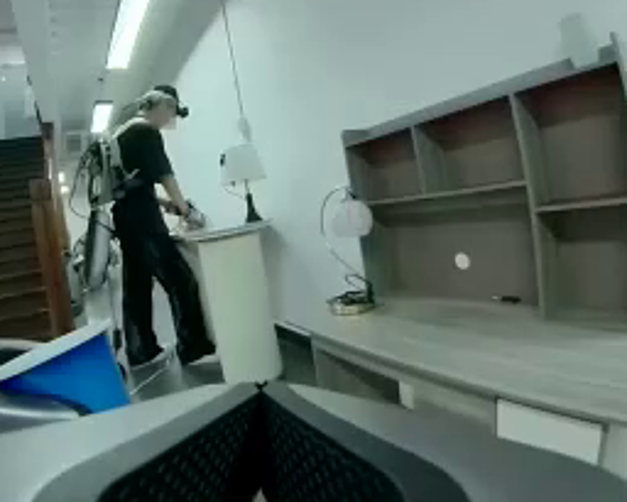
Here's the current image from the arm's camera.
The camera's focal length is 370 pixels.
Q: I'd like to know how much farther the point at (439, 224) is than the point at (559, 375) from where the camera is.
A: I'd say 57 cm.
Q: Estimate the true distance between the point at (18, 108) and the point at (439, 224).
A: It comes to 615 cm.
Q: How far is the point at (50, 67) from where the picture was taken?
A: The camera is 245 cm from the point at (50, 67).
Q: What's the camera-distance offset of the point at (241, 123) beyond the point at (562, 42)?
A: Depth difference is 136 cm.
